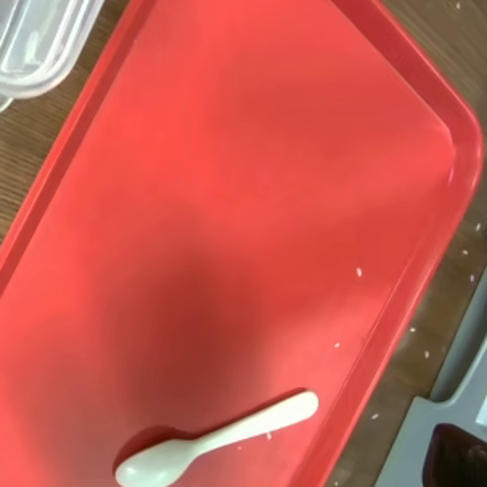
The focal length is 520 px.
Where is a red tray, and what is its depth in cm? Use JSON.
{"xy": [224, 187], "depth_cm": 31.5}
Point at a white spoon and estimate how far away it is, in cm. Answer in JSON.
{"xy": [216, 444], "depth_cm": 35.5}
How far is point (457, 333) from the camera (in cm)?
45.7
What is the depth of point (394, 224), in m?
0.39
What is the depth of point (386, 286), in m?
0.40
